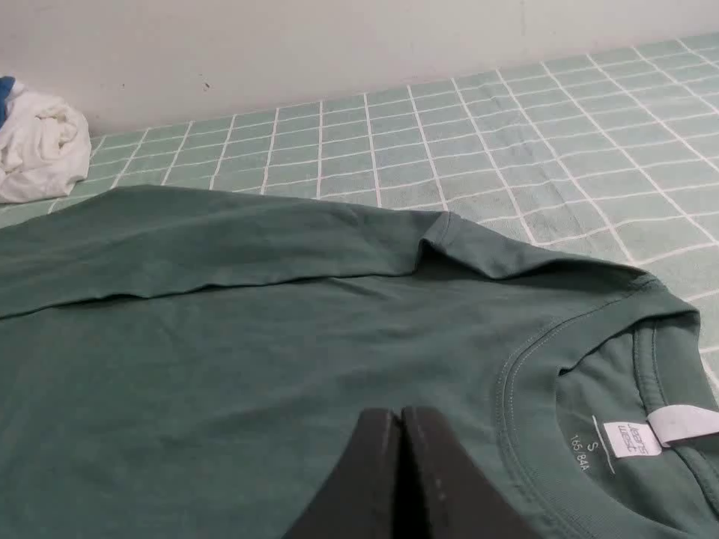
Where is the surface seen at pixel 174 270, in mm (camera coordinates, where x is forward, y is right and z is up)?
(473, -127, -1)

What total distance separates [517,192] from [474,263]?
4.69 inches

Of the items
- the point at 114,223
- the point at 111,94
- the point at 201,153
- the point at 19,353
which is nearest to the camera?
the point at 19,353

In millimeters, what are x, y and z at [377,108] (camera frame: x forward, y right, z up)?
(728, 20, 171)

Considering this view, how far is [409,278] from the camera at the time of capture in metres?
0.43

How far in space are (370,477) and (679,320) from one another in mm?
314

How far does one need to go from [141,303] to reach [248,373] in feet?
0.38

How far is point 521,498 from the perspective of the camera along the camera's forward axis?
27.8 centimetres

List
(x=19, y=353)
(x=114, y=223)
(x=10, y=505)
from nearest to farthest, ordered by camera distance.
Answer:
1. (x=10, y=505)
2. (x=19, y=353)
3. (x=114, y=223)

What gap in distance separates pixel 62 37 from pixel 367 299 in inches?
21.06

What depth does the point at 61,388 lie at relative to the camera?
392mm

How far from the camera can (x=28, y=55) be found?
2.496 feet

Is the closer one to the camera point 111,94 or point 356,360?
point 356,360

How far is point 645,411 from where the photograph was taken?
1.008 ft

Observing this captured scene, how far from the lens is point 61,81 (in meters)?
0.78

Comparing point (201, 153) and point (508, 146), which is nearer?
point (508, 146)

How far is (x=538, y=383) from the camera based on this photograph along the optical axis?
333 mm

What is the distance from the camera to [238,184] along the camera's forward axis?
615 millimetres

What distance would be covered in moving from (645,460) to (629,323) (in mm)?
93

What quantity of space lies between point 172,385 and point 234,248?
126mm

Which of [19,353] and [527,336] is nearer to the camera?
[527,336]

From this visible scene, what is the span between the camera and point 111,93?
2.587 ft

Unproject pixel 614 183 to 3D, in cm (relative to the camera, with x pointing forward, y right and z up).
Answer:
(49.9, 18.8, 6.4)
